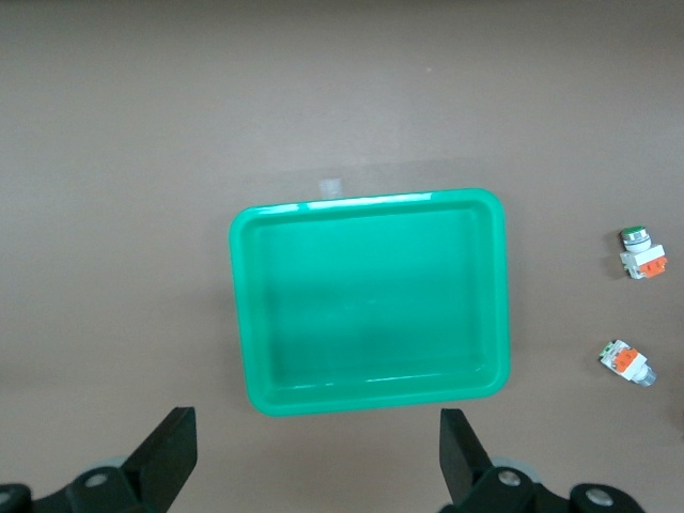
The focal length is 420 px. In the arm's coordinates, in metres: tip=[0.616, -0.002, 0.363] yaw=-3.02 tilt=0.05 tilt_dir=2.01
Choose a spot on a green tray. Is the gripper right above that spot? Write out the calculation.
Green tray: at (369, 298)
Spot straight below the gripper: (332, 271)
Gap right in the image: about 0.045 m
Gap up in the image: about -0.037 m
Image right, in the arm's axes = (cos(yaw), sin(yaw)) = (cos(-3.02), sin(-3.02)) = (-0.993, -0.121)
Image up, in the arm's axes = (-sin(yaw), cos(yaw)) = (0.121, -0.993)
Move = gap right * image right + gap up * image up = 0.045 * (-0.993, -0.121) + (-0.037) * (0.121, -0.993) = (-0.049, 0.031) m
Target = tip + move = (0.616, -0.002) + (-0.049, 0.031) = (0.567, 0.029) m
Length of the move = sqrt((-0.049)^2 + 0.031^2) = 0.058 m
Lined up (within 0.02 m)? 0.058 >= 0.02, so no
